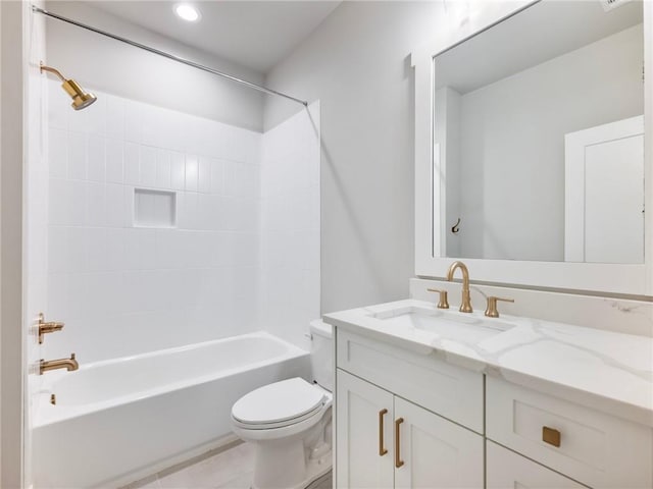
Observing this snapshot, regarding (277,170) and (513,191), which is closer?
(513,191)

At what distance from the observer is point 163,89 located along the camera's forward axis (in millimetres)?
2232

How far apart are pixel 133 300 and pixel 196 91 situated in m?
1.62

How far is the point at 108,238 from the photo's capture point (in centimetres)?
203

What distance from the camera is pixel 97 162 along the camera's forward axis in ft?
6.51

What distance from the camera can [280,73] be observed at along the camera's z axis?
8.21 ft

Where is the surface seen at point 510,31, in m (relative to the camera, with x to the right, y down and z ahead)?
(0.69, -0.80, 1.15)

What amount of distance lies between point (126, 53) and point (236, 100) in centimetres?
78

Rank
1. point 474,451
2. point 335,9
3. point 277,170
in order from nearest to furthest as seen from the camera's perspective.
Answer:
1. point 474,451
2. point 335,9
3. point 277,170

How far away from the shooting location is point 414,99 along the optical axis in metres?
1.46

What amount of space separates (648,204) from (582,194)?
157 millimetres

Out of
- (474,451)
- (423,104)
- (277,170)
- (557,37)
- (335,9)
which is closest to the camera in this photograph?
(474,451)

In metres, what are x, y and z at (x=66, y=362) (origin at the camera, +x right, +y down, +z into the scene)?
(-0.96, 0.44, 1.15)

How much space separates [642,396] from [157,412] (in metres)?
1.89

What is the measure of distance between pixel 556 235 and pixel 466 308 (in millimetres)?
386

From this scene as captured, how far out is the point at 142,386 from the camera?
206 cm

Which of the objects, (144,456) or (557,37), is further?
(144,456)

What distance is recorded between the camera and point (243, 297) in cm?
260

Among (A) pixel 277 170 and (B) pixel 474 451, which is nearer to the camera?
(B) pixel 474 451

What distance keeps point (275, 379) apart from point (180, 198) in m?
1.47

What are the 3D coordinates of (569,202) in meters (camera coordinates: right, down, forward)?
(0.80, -0.14, 1.01)

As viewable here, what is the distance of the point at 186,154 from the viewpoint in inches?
91.4

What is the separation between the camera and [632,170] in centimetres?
90
